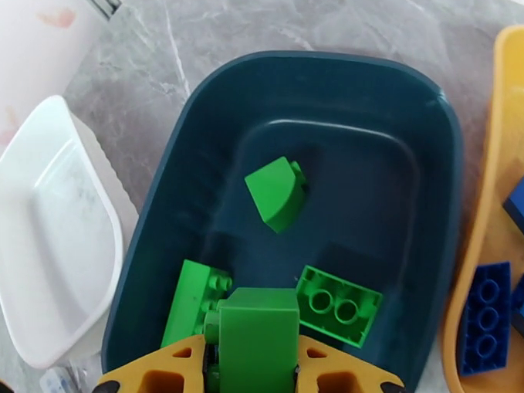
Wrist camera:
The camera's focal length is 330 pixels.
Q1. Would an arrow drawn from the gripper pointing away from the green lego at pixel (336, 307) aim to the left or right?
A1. left

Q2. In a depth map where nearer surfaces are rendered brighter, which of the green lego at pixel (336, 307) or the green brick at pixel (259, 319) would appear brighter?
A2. the green brick

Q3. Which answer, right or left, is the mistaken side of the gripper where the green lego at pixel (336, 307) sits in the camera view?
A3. left

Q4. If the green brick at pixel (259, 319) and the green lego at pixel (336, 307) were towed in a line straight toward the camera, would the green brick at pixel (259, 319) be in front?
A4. yes

